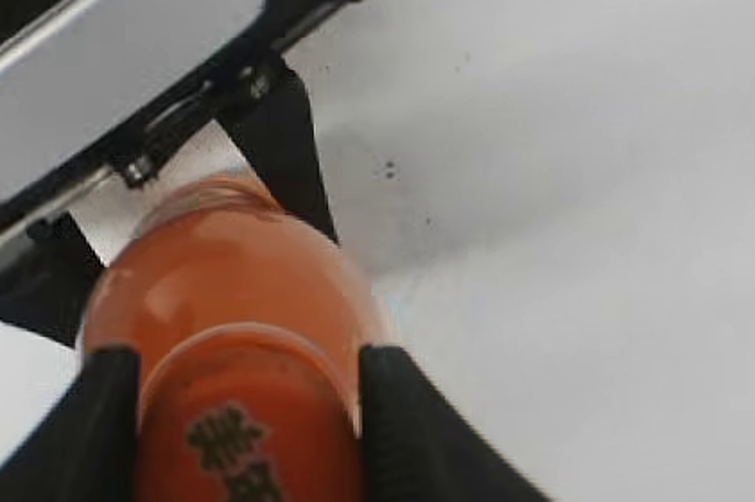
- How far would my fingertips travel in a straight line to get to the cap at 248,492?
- The gap is 0.6in.
